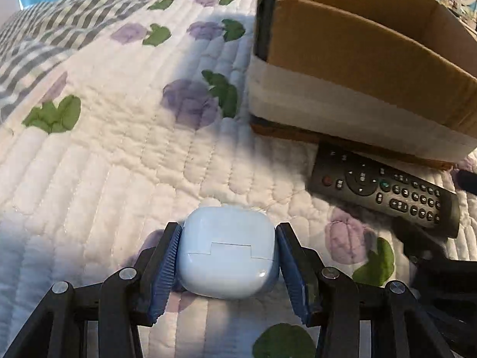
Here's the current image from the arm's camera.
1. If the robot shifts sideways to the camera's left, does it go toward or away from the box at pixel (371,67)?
away from
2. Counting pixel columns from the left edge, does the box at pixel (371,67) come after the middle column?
yes
